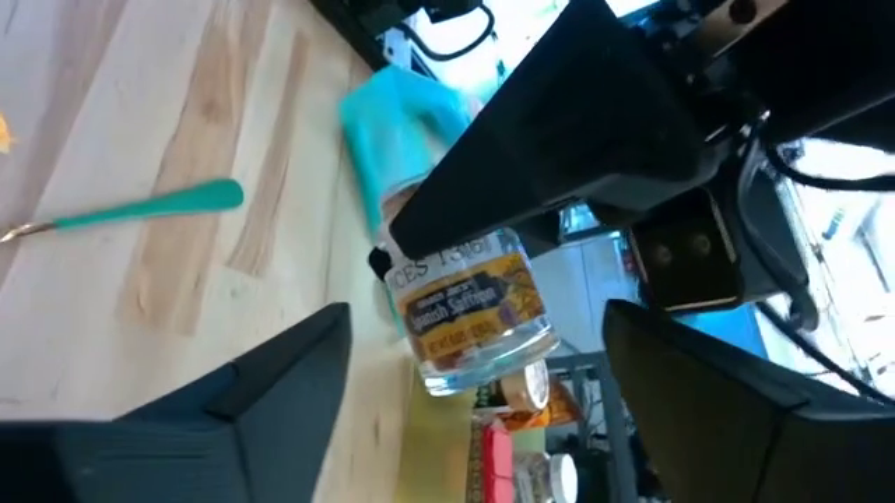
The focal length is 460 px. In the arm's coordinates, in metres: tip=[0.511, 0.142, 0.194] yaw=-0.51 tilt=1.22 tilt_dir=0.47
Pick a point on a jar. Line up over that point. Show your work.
Jar: pixel (470, 312)
Spot straight below the gripper: (94, 416)
Offset right in the image ≈ 0.005 m
Offset up in the image ≈ 0.007 m
Image right, in the arm's axes = (cos(yaw), sin(yaw)) = (cos(-0.51), sin(-0.51)) = (0.873, -0.488)
Image up, in the arm's axes = (-sin(yaw), cos(yaw)) = (0.488, 0.873)
Move = offset right × image right + offset up × image up = 0.005 × (0.873, -0.488) + 0.007 × (0.488, 0.873) = (0.008, 0.004) m
Target = tip + move = (0.511, 0.142) + (0.008, 0.004) = (0.519, 0.146) m
Distance to move = √(0.008² + 0.004²) = 0.009 m
Lined up already (within 0.02 m)? 0.009 < 0.02, so yes
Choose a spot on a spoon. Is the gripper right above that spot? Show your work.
Spoon: pixel (213, 196)
Spot straight below the gripper: (94, 416)
Offset right in the image ≈ 0.018 m
Offset up in the image ≈ 0.135 m
Image right, in the arm's axes = (cos(yaw), sin(yaw)) = (cos(-0.51), sin(-0.51)) = (0.873, -0.488)
Image up, in the arm's axes = (-sin(yaw), cos(yaw)) = (0.488, 0.873)
Move = offset right × image right + offset up × image up = 0.018 × (0.873, -0.488) + 0.135 × (0.488, 0.873) = (0.082, 0.109) m
Target = tip + move = (0.511, 0.142) + (0.082, 0.109) = (0.593, 0.251) m
Distance to move = √(0.082² + 0.109²) = 0.136 m
Lined up (within 0.02 m)? 0.136 ≥ 0.02, so no
